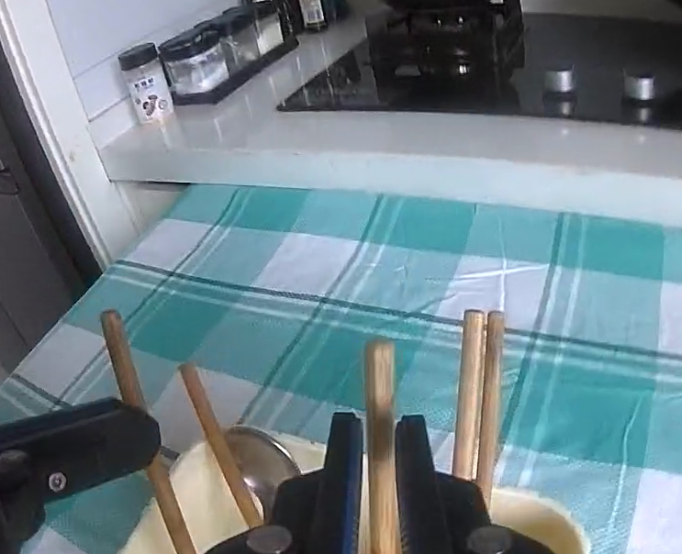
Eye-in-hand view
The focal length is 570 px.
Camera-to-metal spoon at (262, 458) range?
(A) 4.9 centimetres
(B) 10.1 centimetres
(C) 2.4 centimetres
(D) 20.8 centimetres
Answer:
D
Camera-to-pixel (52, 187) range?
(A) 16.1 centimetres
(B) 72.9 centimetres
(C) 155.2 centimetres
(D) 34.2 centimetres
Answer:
B
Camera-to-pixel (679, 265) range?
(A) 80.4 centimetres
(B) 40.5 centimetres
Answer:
B
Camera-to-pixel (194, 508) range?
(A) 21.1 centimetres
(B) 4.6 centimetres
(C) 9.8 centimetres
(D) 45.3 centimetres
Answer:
A
